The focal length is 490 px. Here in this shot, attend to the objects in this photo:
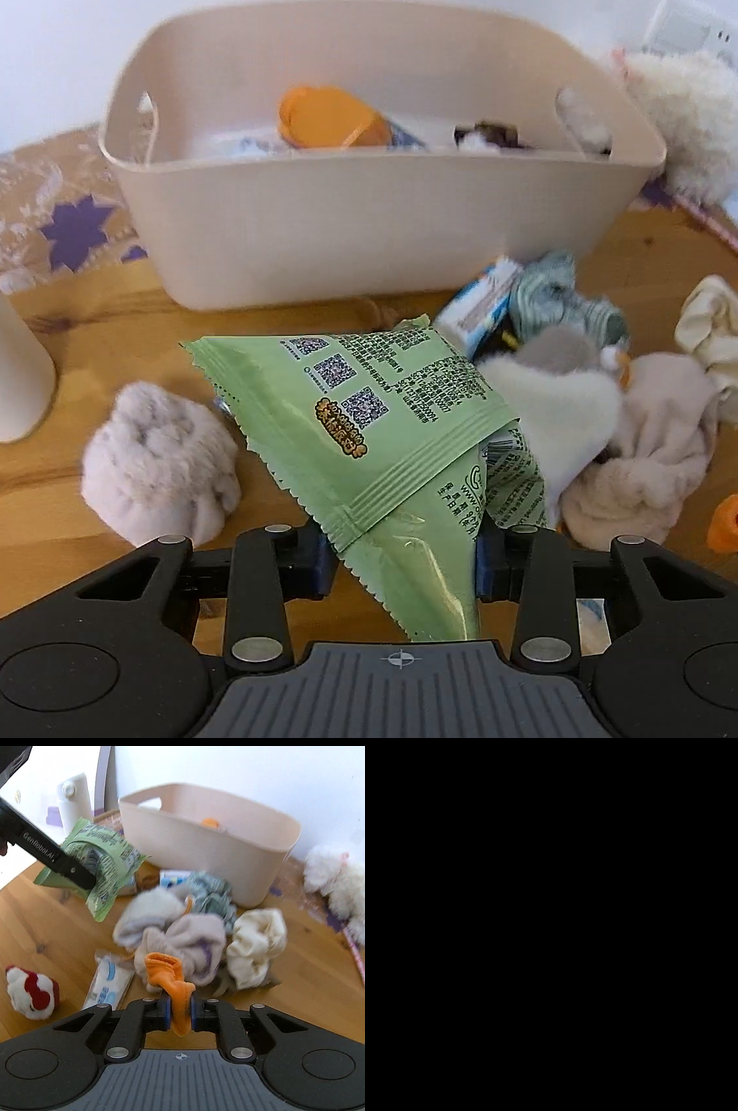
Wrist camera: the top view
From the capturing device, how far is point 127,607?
2.63 inches

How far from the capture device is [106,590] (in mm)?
77

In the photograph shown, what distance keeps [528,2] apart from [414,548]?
0.448 meters

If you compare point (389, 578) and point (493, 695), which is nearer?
point (493, 695)

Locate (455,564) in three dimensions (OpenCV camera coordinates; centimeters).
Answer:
(2.1, 4.8, 11.1)

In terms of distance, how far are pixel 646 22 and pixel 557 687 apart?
464 millimetres

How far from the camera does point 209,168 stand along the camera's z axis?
6.93 inches

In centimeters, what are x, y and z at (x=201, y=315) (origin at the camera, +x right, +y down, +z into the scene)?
(-9.6, -3.1, 26.7)

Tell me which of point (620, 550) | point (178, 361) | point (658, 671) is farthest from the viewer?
point (178, 361)

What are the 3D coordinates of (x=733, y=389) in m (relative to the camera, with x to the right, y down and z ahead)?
(0.199, 0.008, 0.214)

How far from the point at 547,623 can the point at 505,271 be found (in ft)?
0.685

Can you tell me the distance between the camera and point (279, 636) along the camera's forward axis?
0.212ft

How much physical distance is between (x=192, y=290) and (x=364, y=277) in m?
0.094

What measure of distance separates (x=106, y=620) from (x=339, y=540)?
59 mm

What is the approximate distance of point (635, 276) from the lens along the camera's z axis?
299 millimetres

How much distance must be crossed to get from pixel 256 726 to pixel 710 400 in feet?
0.817

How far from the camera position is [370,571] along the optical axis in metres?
0.109

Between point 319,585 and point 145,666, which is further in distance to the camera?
point 319,585

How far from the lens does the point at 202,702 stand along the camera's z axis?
0.048m

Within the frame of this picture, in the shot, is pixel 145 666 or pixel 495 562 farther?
pixel 495 562

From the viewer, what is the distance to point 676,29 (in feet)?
0.897

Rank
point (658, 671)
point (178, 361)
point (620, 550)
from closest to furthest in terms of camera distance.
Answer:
1. point (658, 671)
2. point (620, 550)
3. point (178, 361)

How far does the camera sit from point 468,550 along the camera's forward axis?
0.112 m
